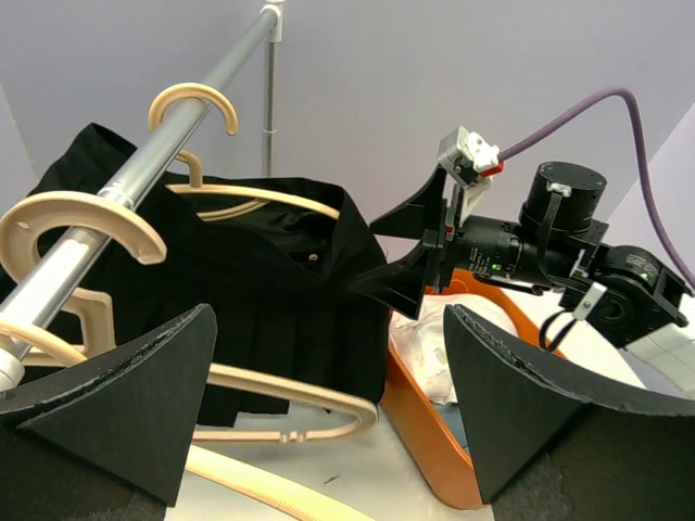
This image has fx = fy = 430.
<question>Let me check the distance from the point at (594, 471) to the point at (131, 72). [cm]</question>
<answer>70.9 centimeters.</answer>
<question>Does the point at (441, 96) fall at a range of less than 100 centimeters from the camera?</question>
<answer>Yes.</answer>
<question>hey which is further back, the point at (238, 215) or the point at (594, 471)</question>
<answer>The point at (238, 215).</answer>
